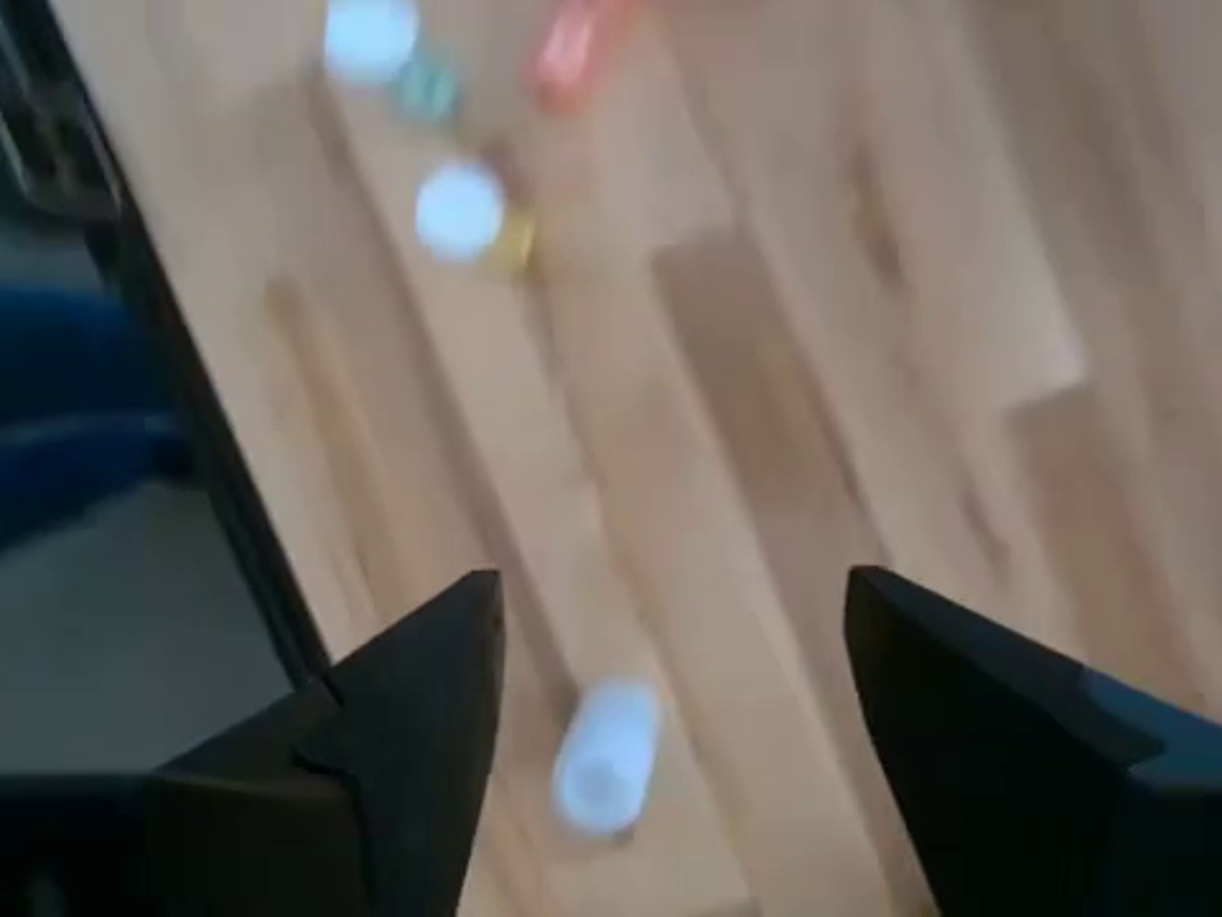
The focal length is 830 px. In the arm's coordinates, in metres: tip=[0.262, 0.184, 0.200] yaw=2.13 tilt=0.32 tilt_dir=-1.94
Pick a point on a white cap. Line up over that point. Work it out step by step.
White cap: pixel (607, 752)
Spot straight below the gripper: (746, 453)
Offset right in the image ≈ -0.042 m
Offset up in the image ≈ -0.097 m
Image right, in the arm's axes = (cos(yaw), sin(yaw)) = (cos(2.13), sin(2.13)) = (-0.531, 0.848)
Image up, in the arm's axes = (-sin(yaw), cos(yaw)) = (-0.848, -0.531)
Move = offset right × image right + offset up × image up = -0.042 × (-0.531, 0.848) + (-0.097) × (-0.848, -0.531) = (0.105, 0.016) m
Target = tip + move = (0.262, 0.184) + (0.105, 0.016) = (0.367, 0.200) m
Length of the move = √(0.105² + 0.016²) = 0.106 m
Lined up to begin with (within 0.02 m)? 0.106 ≥ 0.02, so no
